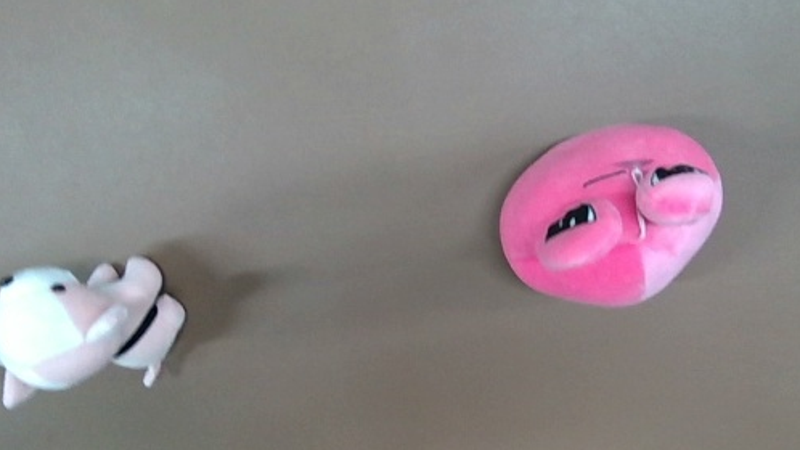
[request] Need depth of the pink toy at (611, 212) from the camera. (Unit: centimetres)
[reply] 43.4 centimetres
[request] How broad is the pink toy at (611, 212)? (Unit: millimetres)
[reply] 177 millimetres
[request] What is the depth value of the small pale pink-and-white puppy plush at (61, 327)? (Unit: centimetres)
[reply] 57.1 centimetres
